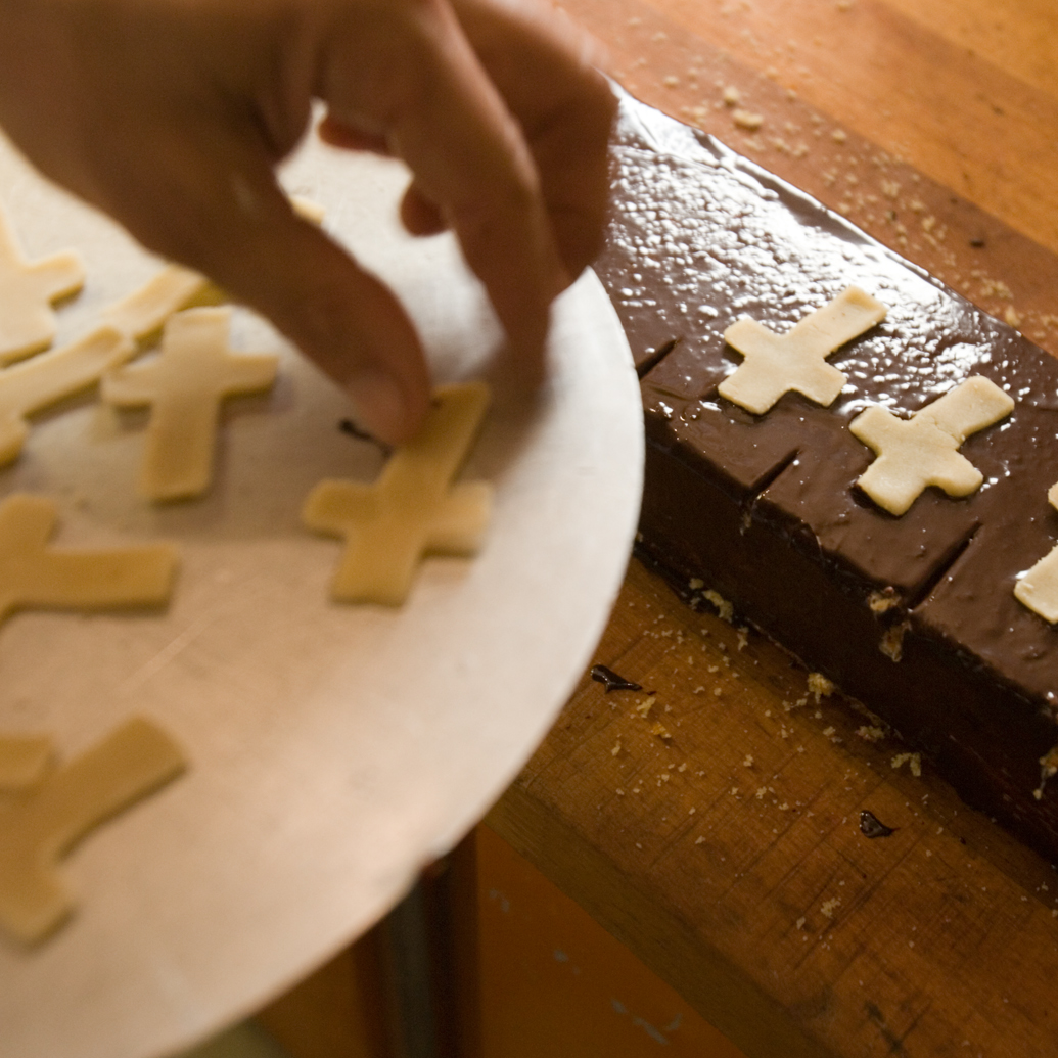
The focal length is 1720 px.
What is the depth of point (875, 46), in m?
0.52
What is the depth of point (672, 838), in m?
0.36
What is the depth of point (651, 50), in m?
0.51
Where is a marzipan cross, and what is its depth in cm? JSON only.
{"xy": [797, 353], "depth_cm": 38.0}
